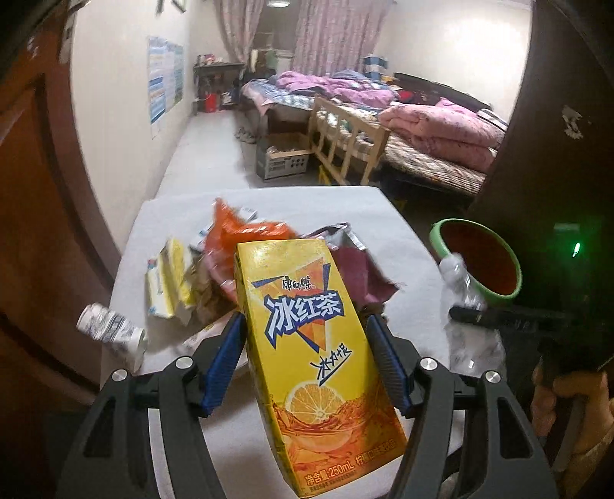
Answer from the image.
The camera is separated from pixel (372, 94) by 1519mm.
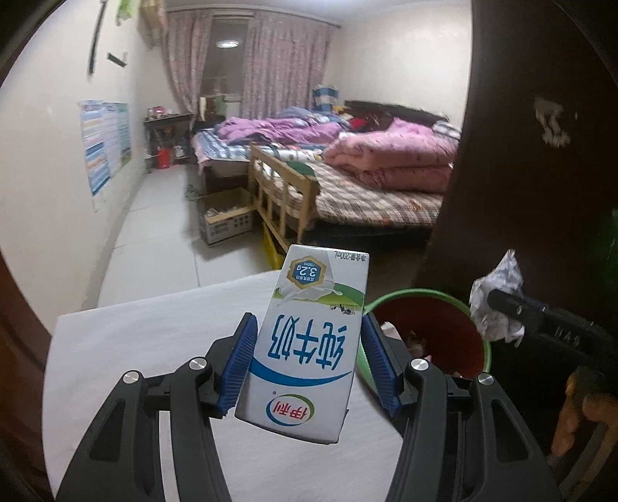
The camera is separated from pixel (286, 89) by 2881mm.
